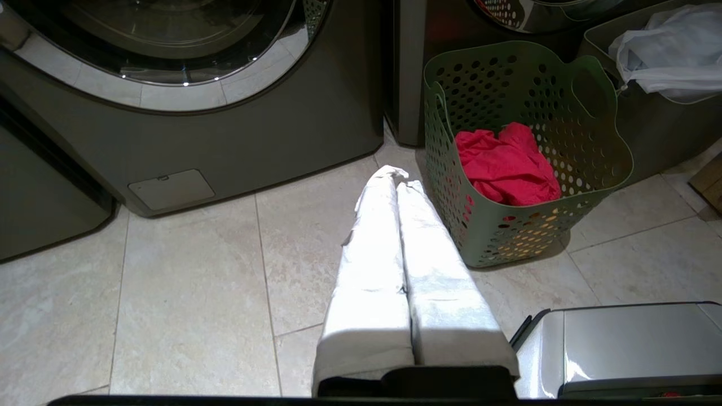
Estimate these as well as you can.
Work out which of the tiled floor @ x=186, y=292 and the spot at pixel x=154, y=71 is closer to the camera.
spot at pixel x=154, y=71
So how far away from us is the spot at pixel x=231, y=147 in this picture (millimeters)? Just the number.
807
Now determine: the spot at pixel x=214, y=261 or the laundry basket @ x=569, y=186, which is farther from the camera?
spot at pixel x=214, y=261
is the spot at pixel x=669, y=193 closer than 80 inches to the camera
yes
